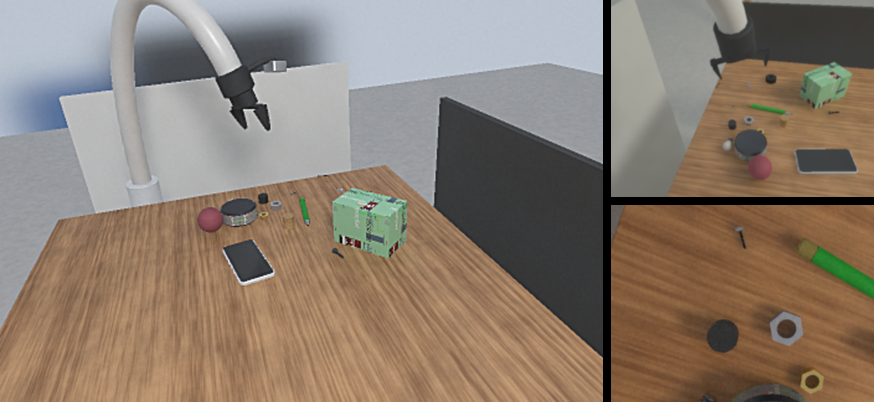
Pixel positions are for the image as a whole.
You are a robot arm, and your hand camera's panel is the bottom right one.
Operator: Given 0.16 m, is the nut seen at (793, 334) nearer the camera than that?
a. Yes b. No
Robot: b
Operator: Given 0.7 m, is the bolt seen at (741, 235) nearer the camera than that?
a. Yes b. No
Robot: a
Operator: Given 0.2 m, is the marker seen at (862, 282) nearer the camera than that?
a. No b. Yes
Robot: a
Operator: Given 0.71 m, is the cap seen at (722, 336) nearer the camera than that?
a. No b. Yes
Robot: b
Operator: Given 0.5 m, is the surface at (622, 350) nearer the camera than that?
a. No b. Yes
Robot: b
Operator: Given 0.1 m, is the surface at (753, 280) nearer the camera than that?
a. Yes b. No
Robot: b
